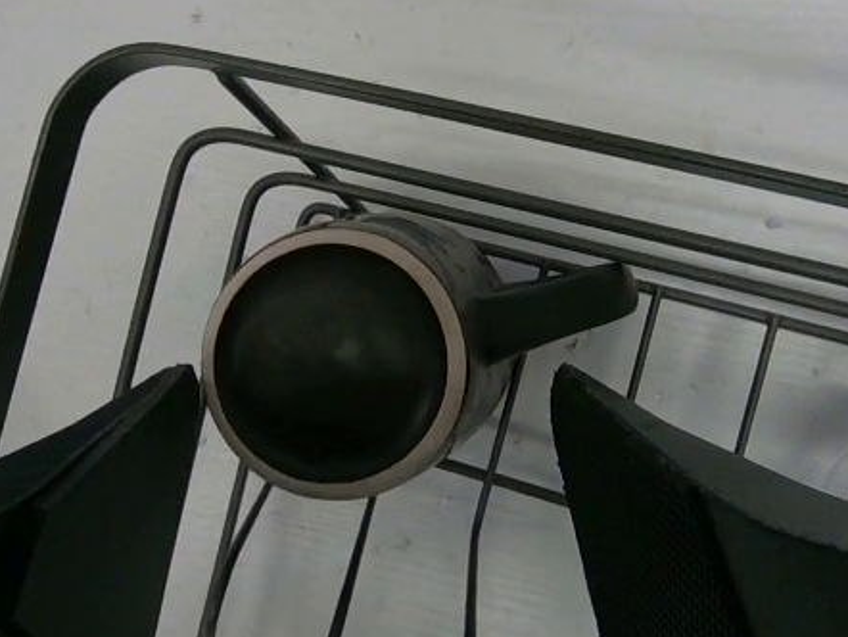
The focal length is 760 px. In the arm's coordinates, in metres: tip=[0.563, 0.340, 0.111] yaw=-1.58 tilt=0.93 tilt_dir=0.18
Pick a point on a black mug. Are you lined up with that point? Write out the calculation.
Black mug: at (338, 353)
Going straight down, the gripper lands at: (368, 359)
Gap right in the image ~ -0.002 m
Gap up in the image ~ 0.002 m
Image right, in the arm's axes = (cos(yaw), sin(yaw)) = (cos(-1.58), sin(-1.58)) = (-0.009, -1.000)
Image up, in the arm's axes = (-sin(yaw), cos(yaw)) = (1.000, -0.009)
Move = gap right * image right + gap up * image up = -0.002 * (-0.009, -1.000) + 0.002 * (1.000, -0.009) = (0.002, 0.002) m
Goal = tip + move = (0.563, 0.340) + (0.002, 0.002) = (0.565, 0.342) m
Distance to move = sqrt(0.002**2 + 0.002**2) = 0.003 m
Lined up (within 0.02 m)? 0.003 < 0.02, so yes
